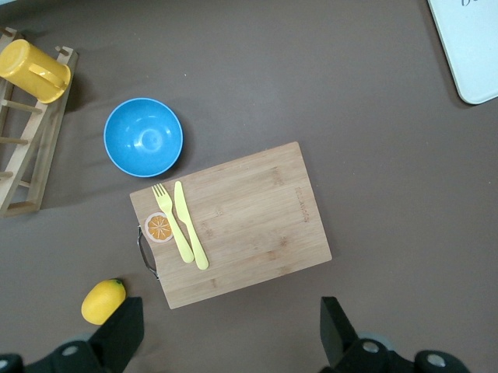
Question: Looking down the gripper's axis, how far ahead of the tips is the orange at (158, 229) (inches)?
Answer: 15.4 in

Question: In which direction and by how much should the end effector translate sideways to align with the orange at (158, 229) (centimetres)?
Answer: left: 16.3 cm

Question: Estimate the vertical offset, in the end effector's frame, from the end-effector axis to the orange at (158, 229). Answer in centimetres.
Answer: down: 4.6 cm

